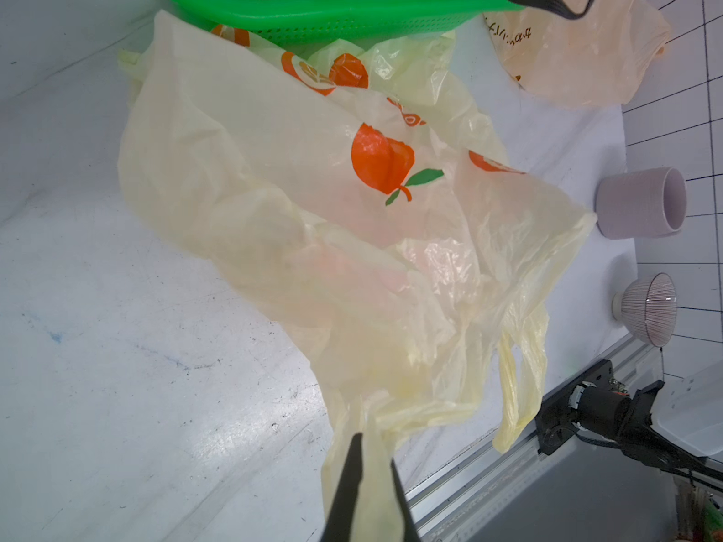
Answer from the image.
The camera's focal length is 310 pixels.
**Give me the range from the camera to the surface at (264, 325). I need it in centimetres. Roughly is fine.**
28 centimetres

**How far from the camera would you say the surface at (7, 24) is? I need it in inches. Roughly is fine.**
8 inches

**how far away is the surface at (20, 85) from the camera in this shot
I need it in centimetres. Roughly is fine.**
20 centimetres

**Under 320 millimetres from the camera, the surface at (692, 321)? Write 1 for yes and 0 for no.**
0

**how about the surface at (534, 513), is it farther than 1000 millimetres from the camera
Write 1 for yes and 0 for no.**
0

